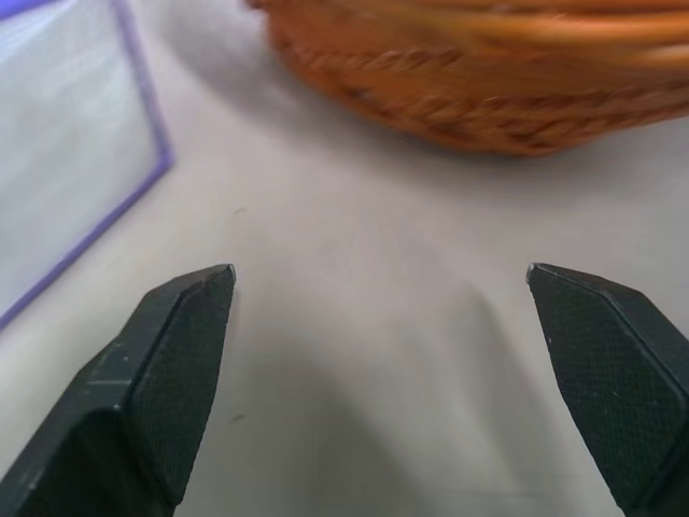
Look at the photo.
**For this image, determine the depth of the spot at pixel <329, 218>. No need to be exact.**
~135 mm

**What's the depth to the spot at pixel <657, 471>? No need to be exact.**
~61 mm

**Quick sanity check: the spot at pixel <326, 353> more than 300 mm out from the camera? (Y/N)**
N

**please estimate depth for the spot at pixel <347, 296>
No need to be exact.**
~119 mm

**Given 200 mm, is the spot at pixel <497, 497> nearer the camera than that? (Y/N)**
Y

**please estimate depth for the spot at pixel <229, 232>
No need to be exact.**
~128 mm

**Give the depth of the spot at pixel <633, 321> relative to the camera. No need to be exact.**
~68 mm

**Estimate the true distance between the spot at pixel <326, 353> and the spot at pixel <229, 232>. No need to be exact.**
~48 mm

